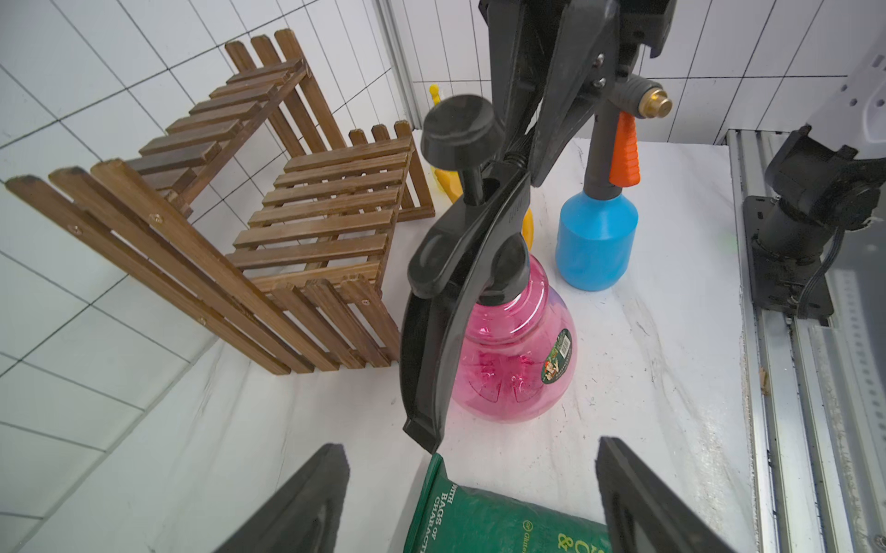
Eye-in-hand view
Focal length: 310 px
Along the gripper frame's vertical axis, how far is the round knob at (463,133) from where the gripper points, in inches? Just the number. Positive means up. 3
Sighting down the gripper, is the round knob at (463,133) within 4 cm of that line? No
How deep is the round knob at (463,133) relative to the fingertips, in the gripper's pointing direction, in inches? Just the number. 2
